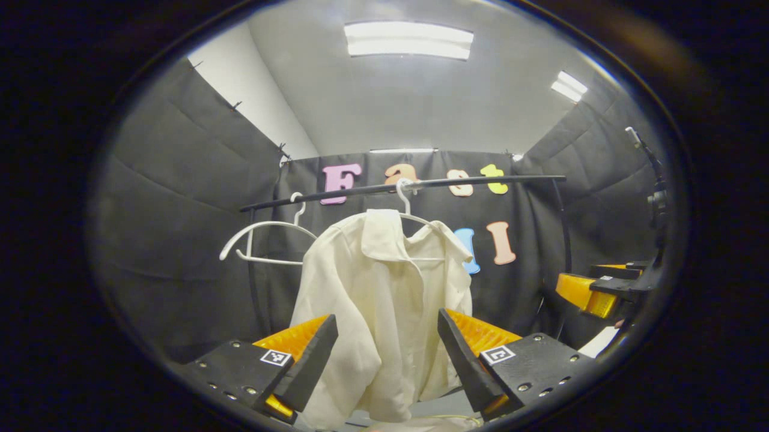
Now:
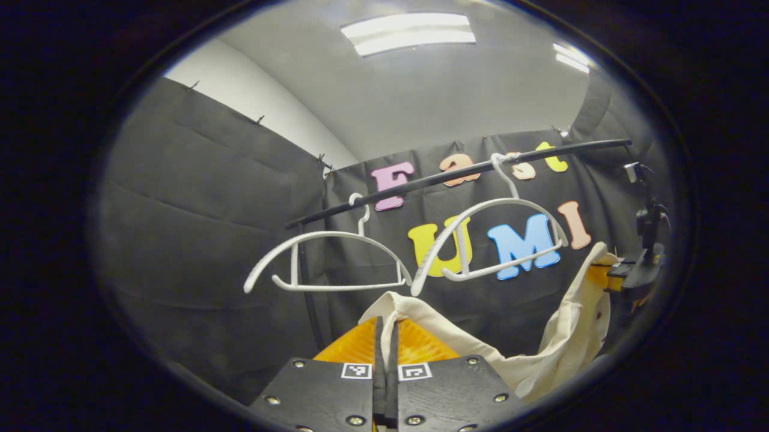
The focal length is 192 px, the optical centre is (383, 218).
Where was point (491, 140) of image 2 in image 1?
[440, 155]
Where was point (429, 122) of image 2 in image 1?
[393, 128]
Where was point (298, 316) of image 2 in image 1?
[241, 291]
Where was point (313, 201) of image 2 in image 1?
[266, 187]
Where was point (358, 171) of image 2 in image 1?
[312, 165]
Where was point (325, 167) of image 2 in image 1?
[283, 155]
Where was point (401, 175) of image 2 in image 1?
[349, 175]
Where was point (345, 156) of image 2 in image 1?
[306, 147]
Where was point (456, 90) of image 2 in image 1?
[427, 103]
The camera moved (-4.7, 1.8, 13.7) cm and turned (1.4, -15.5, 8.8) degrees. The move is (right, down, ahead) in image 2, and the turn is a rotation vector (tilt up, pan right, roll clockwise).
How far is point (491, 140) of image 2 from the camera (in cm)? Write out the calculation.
Same point in image 1: (440, 155)
Lens distortion: too large to triangulate
Depth by eye ≈ 103.7 cm
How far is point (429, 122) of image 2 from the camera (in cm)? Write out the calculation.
Same point in image 1: (393, 128)
Lens distortion: too large to triangulate
Depth by eye ≈ 212.5 cm
